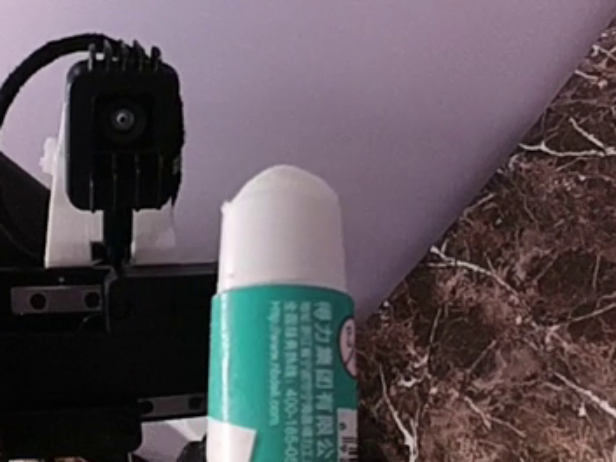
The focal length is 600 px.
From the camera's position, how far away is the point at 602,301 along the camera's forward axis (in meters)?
0.466

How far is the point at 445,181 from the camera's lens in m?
0.722

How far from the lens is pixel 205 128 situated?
0.628m

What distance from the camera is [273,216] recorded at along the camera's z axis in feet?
0.313

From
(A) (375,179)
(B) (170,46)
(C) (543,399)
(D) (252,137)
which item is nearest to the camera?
(C) (543,399)

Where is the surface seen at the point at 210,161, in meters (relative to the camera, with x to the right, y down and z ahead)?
(-0.105, -0.074, 0.641)

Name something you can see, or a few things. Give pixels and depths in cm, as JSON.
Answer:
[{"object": "glue stick", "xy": [282, 338], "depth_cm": 8.6}]

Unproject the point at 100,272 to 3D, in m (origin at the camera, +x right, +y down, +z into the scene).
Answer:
(-0.075, 0.016, 0.210)

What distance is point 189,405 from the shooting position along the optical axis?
0.727 feet

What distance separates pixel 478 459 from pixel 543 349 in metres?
0.109

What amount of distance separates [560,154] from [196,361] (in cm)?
52.2

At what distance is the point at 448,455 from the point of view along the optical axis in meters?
0.495

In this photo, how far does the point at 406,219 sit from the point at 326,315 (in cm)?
64.7

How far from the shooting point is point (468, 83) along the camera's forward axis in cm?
68.8

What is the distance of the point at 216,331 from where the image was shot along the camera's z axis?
0.092 m

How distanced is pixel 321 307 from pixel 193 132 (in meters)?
0.563

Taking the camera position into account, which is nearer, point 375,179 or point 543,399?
point 543,399

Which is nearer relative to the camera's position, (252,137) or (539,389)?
(539,389)
